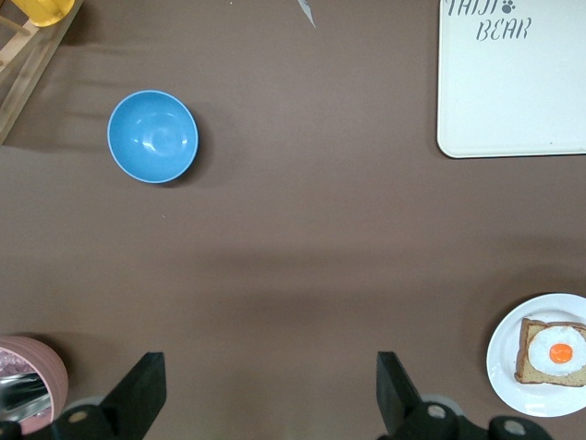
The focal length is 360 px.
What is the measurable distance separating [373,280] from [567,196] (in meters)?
0.34

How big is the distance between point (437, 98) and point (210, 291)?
0.49 meters

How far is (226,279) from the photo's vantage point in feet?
2.00

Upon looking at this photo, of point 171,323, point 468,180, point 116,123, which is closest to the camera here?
point 116,123

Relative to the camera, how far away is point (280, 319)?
617mm

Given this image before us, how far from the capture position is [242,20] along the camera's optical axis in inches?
21.79

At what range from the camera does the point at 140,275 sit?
61.1 centimetres

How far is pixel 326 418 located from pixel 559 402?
0.40 metres

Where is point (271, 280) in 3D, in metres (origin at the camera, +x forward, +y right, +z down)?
(0.608, -0.037, 0.103)

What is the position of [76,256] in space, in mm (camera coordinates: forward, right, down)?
(608, -370, 62)

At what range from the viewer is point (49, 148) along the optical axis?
0.58 metres

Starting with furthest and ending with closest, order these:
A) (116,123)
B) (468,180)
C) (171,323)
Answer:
(171,323) > (468,180) > (116,123)

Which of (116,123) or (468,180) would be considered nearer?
(116,123)

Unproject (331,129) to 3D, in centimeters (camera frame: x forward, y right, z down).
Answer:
(57.4, 6.1, -14.4)

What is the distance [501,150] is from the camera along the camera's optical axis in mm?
573

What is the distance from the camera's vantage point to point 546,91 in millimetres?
559

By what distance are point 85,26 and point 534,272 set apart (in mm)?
833

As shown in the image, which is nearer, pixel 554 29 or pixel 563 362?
pixel 554 29

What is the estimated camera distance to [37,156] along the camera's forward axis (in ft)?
1.92

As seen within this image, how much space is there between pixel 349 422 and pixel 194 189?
0.50 meters

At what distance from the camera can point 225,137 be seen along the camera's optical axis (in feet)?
1.90

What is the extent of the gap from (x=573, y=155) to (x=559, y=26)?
20.0 cm
